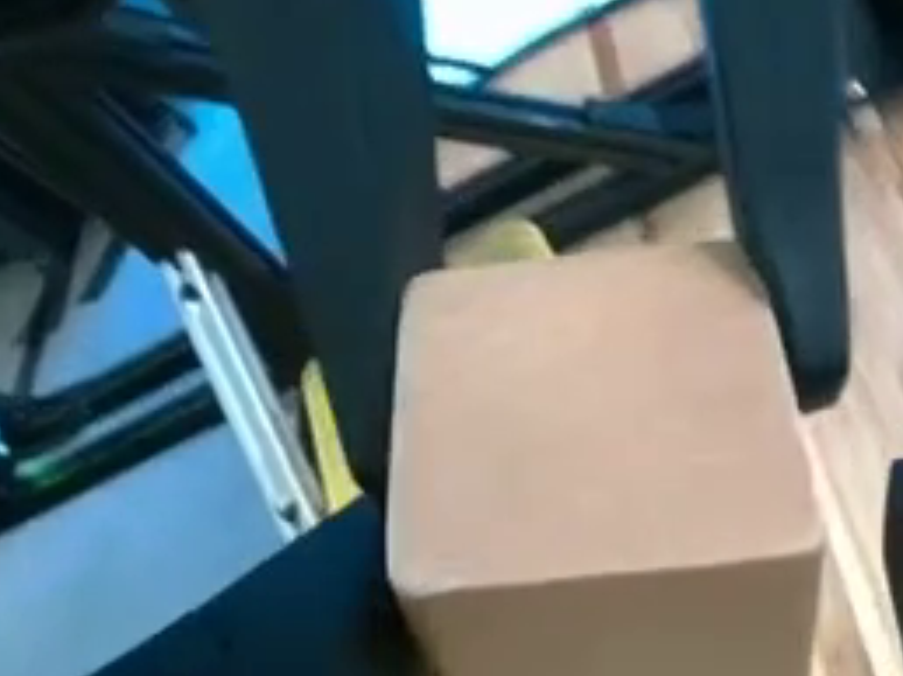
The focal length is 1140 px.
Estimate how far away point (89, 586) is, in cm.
204.2
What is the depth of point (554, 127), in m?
0.535
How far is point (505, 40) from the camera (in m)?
0.737
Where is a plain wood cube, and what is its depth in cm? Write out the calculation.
Location: (603, 516)
Endpoints: (388, 525), (806, 486)
Apparent size = √((806 - 388)² + (525 - 486)²) = 420 px
True size ≈ 3.2 cm
Distance from the camera = focal length × true size / apparent size = 1140 × 3.2 / 420 = 8.7 cm
